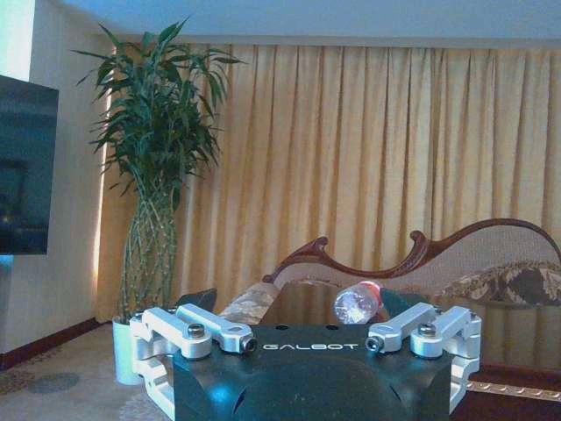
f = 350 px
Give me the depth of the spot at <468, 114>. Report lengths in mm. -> Around 2576 millimeters.
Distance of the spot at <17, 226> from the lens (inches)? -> Around 73.0 inches.
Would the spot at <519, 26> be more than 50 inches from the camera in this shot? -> Yes.
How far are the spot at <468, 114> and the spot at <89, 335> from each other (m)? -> Around 3.327 meters.
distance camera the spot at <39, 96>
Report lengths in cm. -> Around 191.2 centimeters.
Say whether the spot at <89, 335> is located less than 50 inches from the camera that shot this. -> No.
